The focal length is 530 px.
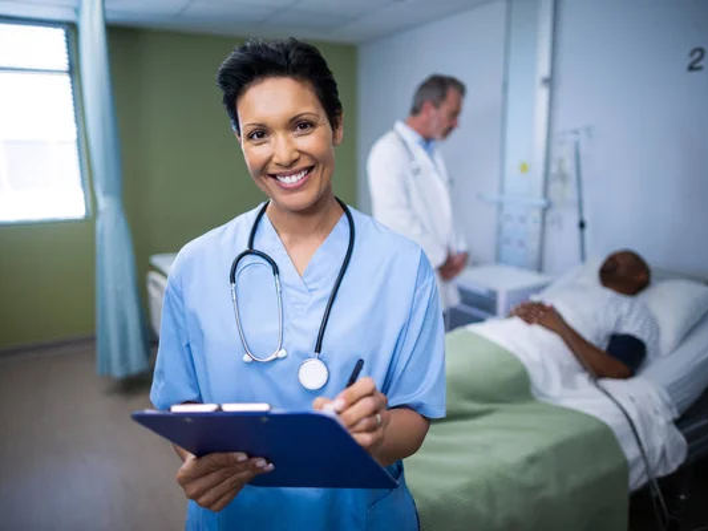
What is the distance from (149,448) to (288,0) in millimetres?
2409

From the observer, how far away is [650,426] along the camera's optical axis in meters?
1.61

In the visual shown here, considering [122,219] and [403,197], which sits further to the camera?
[122,219]

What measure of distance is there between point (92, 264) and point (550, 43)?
10.3 ft

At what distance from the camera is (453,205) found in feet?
11.6

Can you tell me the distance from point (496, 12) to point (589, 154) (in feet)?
3.36

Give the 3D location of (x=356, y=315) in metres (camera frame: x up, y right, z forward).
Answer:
(-0.08, 0.00, 0.81)

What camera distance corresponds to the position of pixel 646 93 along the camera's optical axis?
7.76 ft

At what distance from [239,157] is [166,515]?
8.88 ft

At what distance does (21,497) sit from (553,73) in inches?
122

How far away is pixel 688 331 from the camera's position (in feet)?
6.61

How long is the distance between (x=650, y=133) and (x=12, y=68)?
357 cm

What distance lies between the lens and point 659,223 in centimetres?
239

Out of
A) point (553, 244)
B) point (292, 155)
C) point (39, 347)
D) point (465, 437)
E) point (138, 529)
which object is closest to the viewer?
point (292, 155)

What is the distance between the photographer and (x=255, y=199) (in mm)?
4112

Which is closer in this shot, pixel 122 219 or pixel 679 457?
pixel 679 457

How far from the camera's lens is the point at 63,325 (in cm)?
362

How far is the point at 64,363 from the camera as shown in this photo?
3.40 m

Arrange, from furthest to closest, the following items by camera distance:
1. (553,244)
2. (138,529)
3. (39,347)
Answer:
(39,347) → (553,244) → (138,529)

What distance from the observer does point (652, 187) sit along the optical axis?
2395 mm

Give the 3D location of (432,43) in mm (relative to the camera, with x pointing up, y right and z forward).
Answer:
(1470, 518, 3494)

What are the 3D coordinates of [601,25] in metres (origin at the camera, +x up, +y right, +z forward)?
(1.14, 1.17, 2.50)
